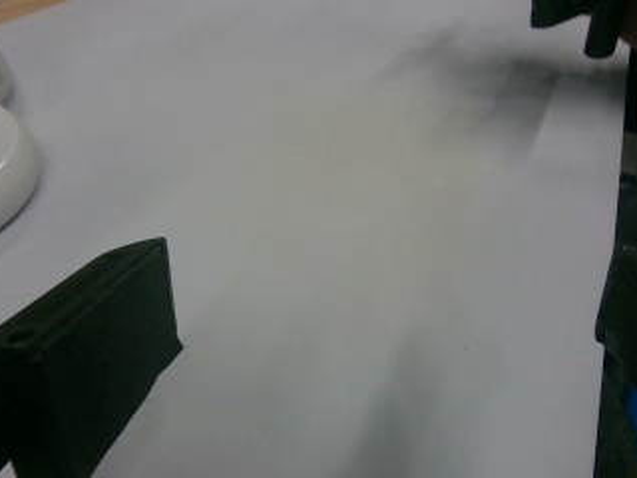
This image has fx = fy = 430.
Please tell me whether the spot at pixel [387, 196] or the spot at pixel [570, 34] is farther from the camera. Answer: spot at pixel [570, 34]
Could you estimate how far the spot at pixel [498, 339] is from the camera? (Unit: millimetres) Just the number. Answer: 203
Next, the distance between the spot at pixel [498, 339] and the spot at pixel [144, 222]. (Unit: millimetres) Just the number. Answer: 195
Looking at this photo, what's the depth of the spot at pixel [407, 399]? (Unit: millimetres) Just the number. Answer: 183
